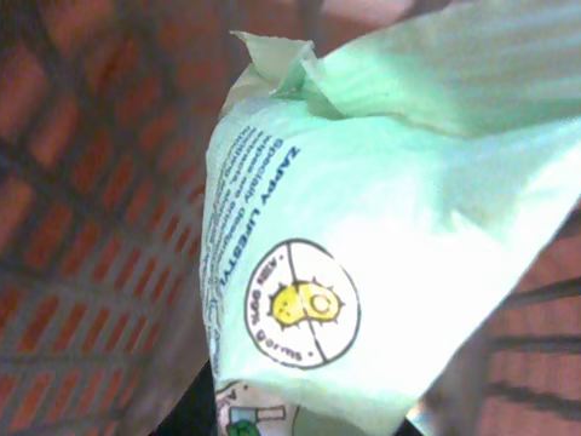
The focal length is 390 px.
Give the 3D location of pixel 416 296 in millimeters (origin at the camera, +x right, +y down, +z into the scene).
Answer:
(21, 13, 64)

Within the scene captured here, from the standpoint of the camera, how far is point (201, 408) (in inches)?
2.49

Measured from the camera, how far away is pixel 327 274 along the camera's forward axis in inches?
2.47

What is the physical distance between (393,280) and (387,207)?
1.2cm

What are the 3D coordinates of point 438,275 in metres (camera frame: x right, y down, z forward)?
(0.024, 0.009, 0.065)

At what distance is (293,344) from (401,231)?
0.03 metres

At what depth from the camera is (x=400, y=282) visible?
0.06 metres

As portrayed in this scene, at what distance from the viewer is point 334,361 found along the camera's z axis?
2.44 inches

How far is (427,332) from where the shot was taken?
0.07 m

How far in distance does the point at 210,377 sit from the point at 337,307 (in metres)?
0.03

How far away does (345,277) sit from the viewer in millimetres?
63

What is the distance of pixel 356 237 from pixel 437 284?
0.052ft

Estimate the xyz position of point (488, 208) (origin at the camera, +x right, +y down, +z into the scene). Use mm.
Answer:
(32, -1, 63)

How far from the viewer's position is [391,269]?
0.06 m

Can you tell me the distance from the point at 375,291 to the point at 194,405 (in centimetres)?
3.5

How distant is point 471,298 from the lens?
6.6 cm

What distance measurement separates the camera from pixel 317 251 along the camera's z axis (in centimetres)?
6.3
